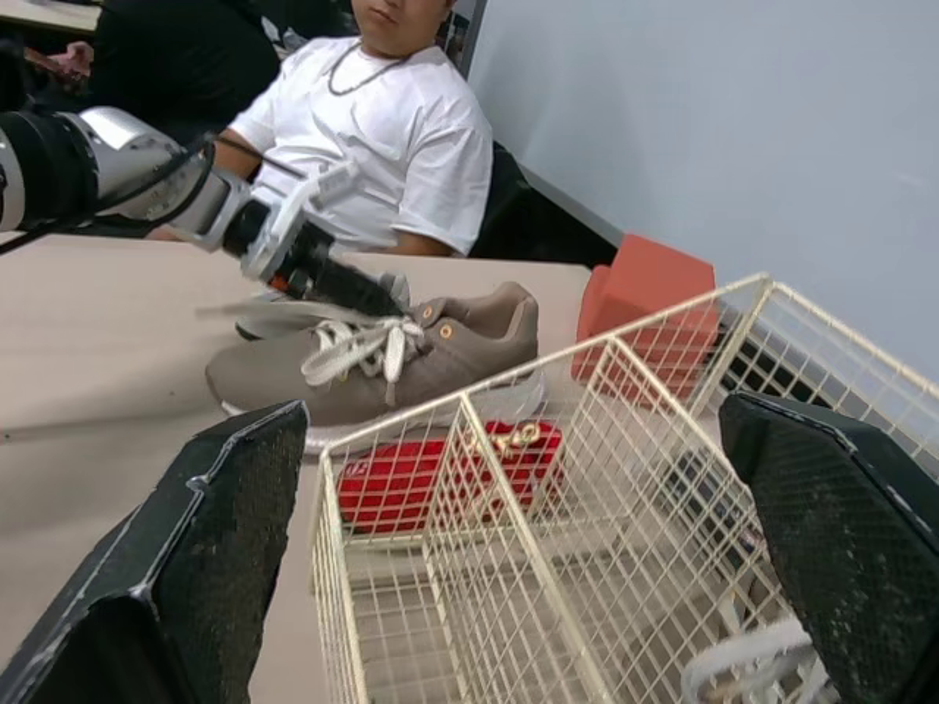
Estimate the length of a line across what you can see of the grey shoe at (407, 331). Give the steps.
Actual span ≈ 23.2 cm
Edge pixels: (225, 409), (518, 285)
Span in the image = √((518 - 225)² + (409 - 285)²) = 318 px
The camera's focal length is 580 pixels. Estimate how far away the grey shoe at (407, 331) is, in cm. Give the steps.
Distance from the camera = focal length × actual span / span in the image = 580 × 23.2 / 318 = 42.3 cm
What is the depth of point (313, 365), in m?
0.374
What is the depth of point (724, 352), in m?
0.321
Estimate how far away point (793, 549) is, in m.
0.082
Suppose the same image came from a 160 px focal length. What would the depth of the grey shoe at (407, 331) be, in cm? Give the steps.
Distance from the camera = focal length × actual span / span in the image = 160 × 23.2 / 318 = 11.7 cm
